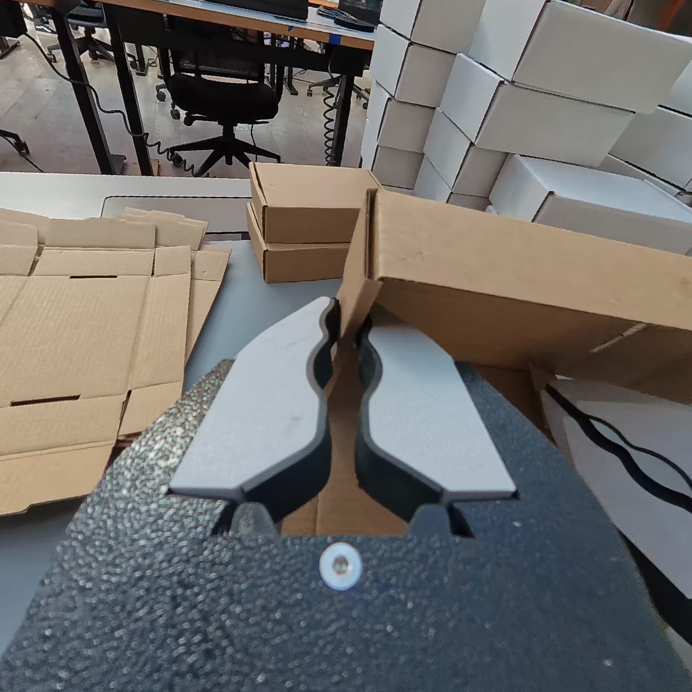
Of the box seen at (554, 276) and the black office chair seen at (222, 99), nearest the camera position is the box.
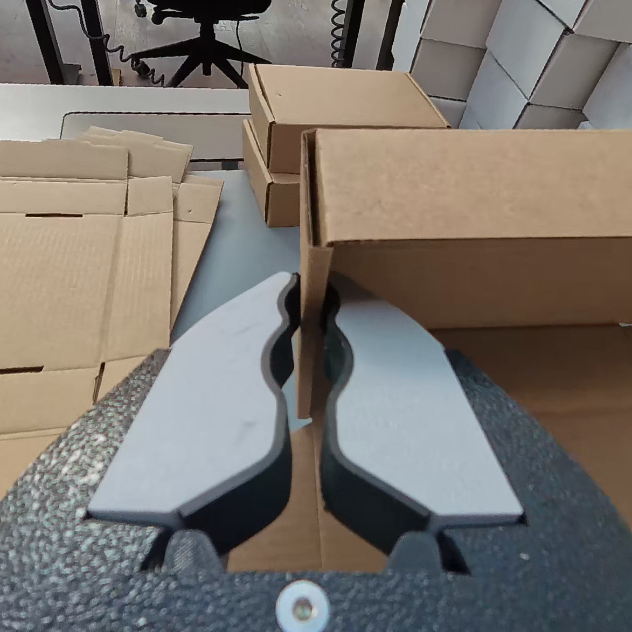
Of the box seen at (573, 187) and pixel (418, 66), nearest the camera position is the box seen at (573, 187).
